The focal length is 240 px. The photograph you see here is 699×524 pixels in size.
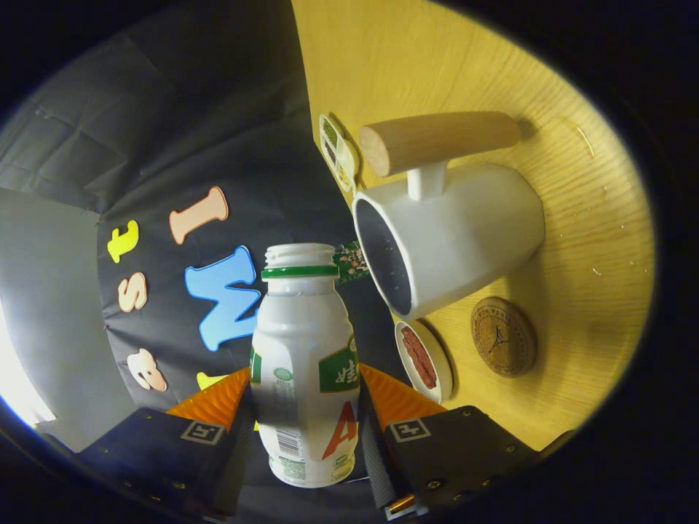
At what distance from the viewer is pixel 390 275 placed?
5.61 inches

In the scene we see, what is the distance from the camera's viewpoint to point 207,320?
70.8 cm

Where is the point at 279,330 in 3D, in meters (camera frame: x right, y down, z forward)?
(-0.029, 0.034, 0.095)

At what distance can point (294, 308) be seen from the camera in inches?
3.91

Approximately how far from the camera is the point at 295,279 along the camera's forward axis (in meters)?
0.103

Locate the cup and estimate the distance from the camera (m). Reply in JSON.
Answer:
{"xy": [456, 233], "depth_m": 0.095}

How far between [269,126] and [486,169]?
101.6cm

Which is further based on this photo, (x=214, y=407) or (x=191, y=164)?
(x=191, y=164)

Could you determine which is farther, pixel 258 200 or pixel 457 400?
pixel 258 200

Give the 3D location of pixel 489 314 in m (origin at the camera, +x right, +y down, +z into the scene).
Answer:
(0.127, 0.050, 0.182)

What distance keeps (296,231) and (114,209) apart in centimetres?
100.2

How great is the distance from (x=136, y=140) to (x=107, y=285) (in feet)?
2.655

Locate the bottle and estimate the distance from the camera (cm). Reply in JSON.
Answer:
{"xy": [305, 363], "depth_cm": 9.0}

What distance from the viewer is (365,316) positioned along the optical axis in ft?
2.347

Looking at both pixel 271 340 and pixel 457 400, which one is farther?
pixel 457 400

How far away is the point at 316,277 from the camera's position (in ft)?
0.347

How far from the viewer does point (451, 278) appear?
9.7cm

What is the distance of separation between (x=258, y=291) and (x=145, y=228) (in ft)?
2.155

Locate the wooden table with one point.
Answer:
(566, 217)

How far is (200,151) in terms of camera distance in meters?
0.782
